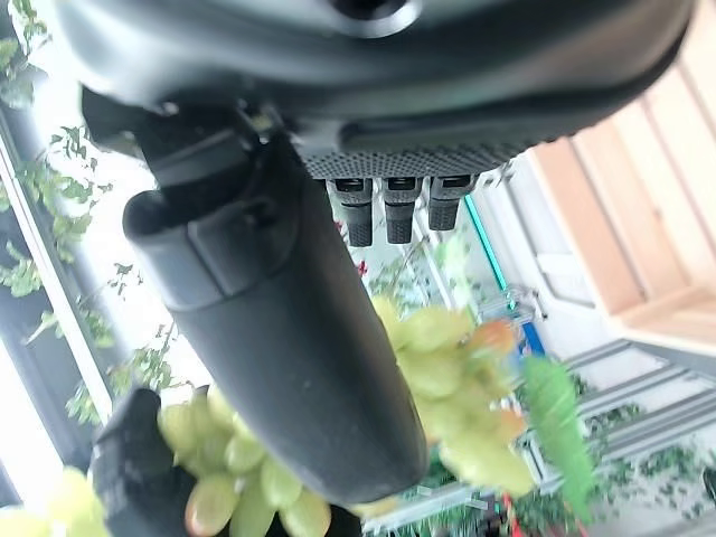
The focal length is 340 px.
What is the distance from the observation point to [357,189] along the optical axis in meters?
0.142

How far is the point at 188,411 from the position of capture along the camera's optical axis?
157mm

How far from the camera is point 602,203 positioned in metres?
0.459

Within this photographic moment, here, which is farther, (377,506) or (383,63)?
(377,506)

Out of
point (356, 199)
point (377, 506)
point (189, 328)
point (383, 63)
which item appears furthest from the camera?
point (377, 506)

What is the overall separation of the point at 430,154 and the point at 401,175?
21mm

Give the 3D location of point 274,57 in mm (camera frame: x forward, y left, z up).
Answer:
(44, 11, 30)

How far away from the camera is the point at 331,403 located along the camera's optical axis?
7.8 cm

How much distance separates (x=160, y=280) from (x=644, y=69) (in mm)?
88

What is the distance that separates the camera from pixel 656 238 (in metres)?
0.450

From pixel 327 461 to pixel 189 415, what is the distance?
100 mm

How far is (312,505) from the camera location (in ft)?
0.522

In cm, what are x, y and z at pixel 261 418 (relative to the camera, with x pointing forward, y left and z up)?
(7.8, 2.2, -3.2)

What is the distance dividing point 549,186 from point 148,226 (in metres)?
0.520

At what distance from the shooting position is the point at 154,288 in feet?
0.211

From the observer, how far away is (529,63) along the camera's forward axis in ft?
0.154

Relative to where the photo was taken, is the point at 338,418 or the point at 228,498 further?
the point at 228,498

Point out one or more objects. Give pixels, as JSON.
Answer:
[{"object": "grapes", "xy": [448, 382]}]
